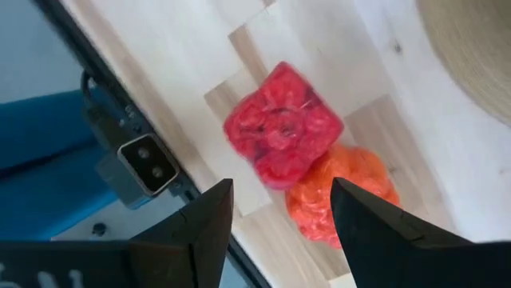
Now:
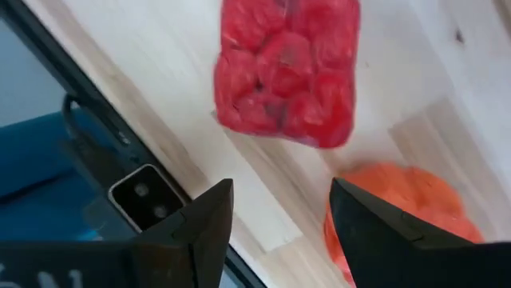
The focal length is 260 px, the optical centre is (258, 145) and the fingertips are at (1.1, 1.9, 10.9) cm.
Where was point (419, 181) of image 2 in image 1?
[359, 156]
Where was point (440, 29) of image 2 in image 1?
[382, 38]
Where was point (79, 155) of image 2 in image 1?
[94, 122]
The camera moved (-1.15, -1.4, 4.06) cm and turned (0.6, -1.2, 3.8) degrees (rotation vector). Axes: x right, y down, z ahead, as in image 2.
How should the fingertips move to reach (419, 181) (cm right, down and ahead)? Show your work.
In image 1: (359, 156)
Lens distortion: small
Corrected for the turn = (359, 156) rotated by (-0.6, 1.2, -3.8) degrees = (366, 152)
Disparity in x = 366 - 419 = -53 px
Pixels from centre = 366 - 258 = 108 px
Depth = (focal length · move right - pixels from centre · move ahead) / disparity = (260 · (-1.15) - 108 · 4.06) / (-53) = (-299 - 438.48) / (-53) = -737.48 / (-53) = 13.9 cm
Right of the camera = (x - centre x) · depth / focal length = (419 - 258) · 13.9 / 260 = 8.6 cm
Down from the camera = (y - centre y) · depth / focal length = (181 - 145) · 13.9 / 260 = 1.9 cm
Offset = (right, down, depth) - fingertips = (8.6, 1.9, 13.9) - (1.1, 1.9, 10.9) = (7.5, 0.0, 3.0) cm
Would the fingertips close on that exact spot? no
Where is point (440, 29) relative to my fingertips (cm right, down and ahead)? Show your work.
In image 1: (382, 38)
Lens distortion: small
Corrected for the turn = (382, 38) rotated by (-0.6, 1.2, -3.8) degrees = (381, 32)
Disparity in x = 381 - 440 = -59 px
Pixels from centre = 381 - 258 = 123 px
Depth = (focal length · move right - pixels from centre · move ahead) / disparity = (260 · (-1.15) - 123 · 4.06) / (-59) = (-299 - 499.38) / (-59) = -798.38 / (-59) = 13.5 cm
Right of the camera ≈ 9.6 cm
Down from the camera ≈ -6.1 cm
Offset = (right, down, depth) - fingertips = (9.6, -6.1, 13.5) - (1.1, 1.9, 10.9) = (8.5, -8.0, 2.6) cm
Would the fingertips close on that exact spot? no
